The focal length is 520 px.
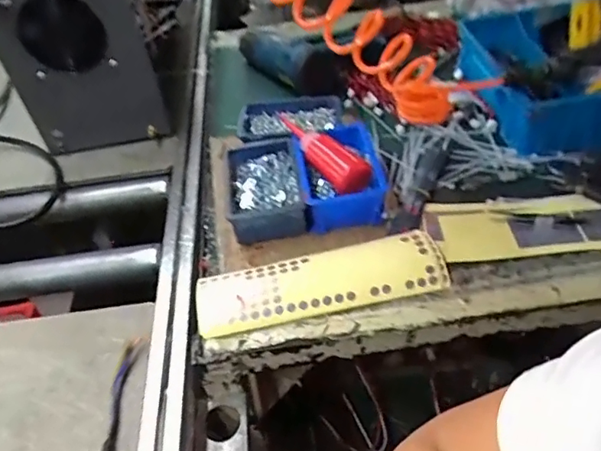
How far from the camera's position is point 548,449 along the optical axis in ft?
0.811

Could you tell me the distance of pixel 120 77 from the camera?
0.780 m

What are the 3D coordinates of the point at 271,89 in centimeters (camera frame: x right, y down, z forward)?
(-5.2, -24.5, 94.7)

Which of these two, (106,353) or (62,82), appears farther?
(62,82)

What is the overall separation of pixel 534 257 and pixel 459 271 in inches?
3.52

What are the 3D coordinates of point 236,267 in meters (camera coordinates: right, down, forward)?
(-0.075, 0.049, 0.613)

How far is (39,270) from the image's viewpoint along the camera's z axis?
0.709 m

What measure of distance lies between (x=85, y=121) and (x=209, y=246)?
1.111ft

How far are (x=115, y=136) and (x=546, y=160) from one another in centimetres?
64.2

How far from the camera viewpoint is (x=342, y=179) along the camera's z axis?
0.632 metres

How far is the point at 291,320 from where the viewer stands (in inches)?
21.61

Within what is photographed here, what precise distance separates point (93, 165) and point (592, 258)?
2.393 feet

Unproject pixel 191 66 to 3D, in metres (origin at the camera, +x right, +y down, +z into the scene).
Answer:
(-0.217, -0.318, 1.046)

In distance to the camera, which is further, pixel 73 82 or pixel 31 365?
pixel 73 82

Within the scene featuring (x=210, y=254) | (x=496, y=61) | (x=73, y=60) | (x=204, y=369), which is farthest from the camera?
(x=496, y=61)

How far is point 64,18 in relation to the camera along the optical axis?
28.46 inches

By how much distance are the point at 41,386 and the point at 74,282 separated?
20.9 centimetres

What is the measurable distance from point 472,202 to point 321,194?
0.188 meters

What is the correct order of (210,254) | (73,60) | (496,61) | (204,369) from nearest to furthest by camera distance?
1. (204,369)
2. (210,254)
3. (73,60)
4. (496,61)

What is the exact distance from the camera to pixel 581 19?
904 mm

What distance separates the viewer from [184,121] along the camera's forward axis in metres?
0.895

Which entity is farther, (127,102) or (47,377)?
(127,102)

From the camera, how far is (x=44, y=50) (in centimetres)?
75.0
